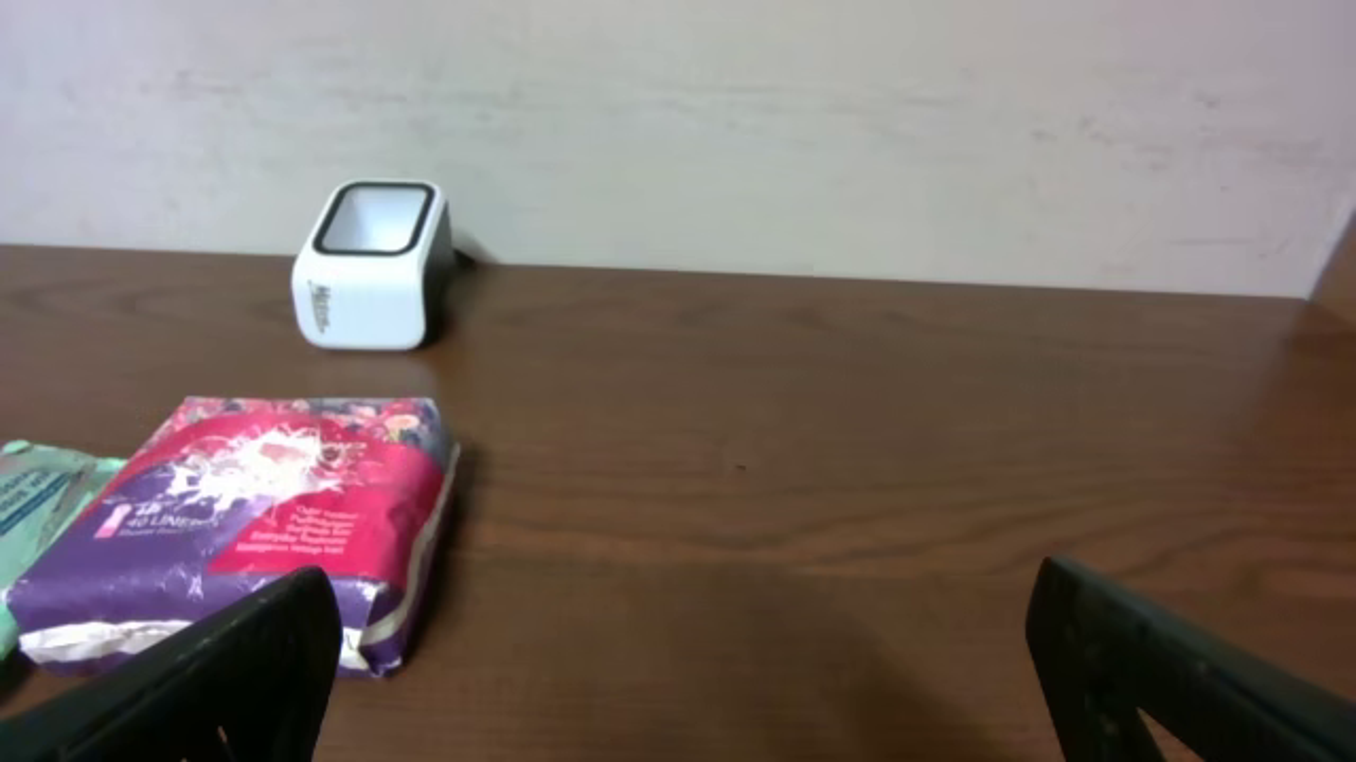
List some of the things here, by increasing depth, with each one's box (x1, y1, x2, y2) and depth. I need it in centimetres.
1. pink and purple package: [6, 398, 458, 675]; 26.4 cm
2. white plastic device: [290, 180, 453, 349]; 44.5 cm

